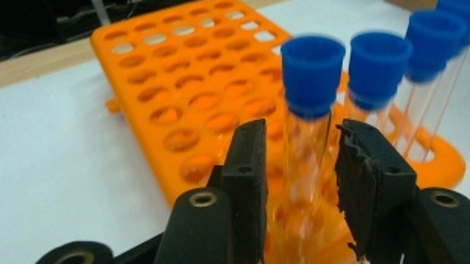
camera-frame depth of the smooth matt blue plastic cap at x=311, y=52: 2.9 inches
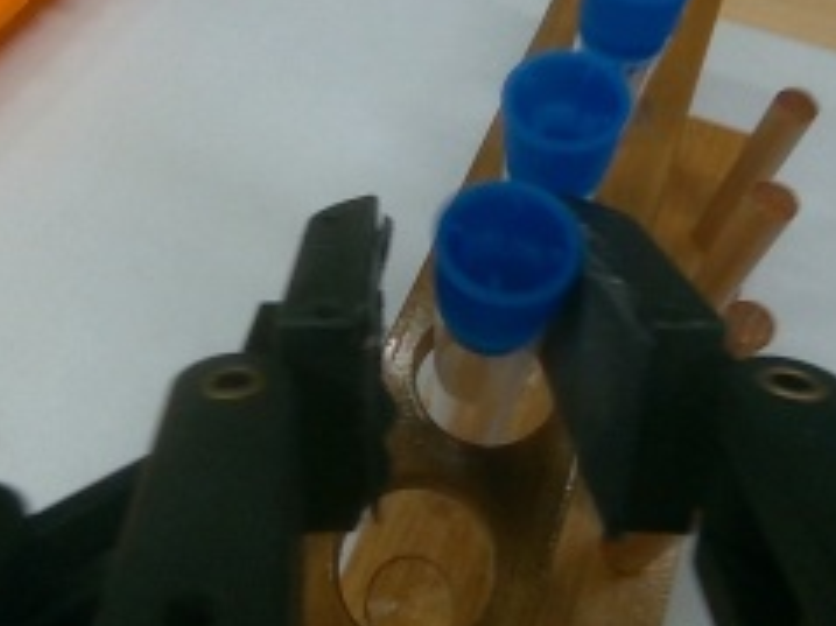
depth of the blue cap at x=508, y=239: 3.3 inches
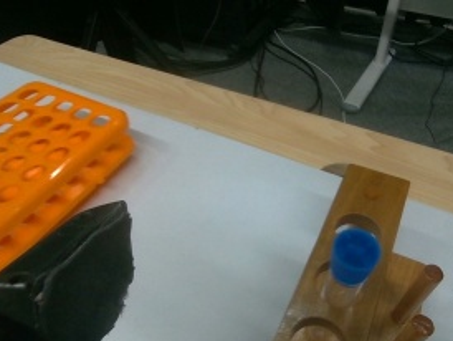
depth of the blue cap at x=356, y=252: 4.9 inches
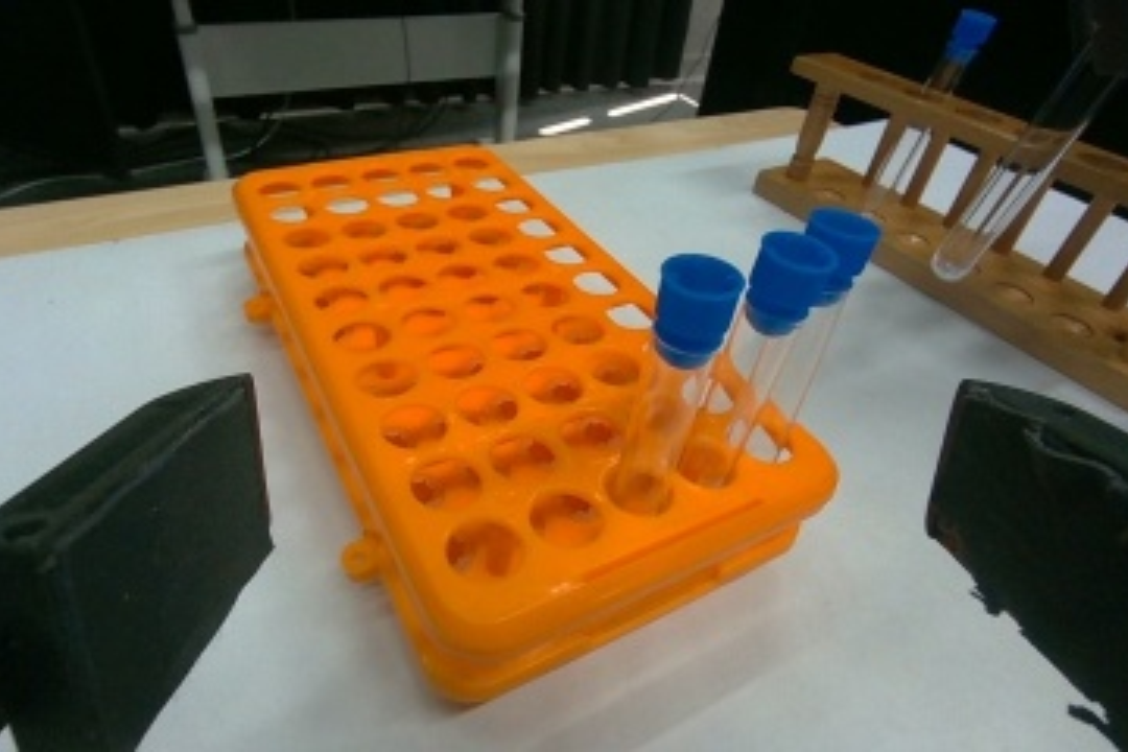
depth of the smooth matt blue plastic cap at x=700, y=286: 5.4 inches
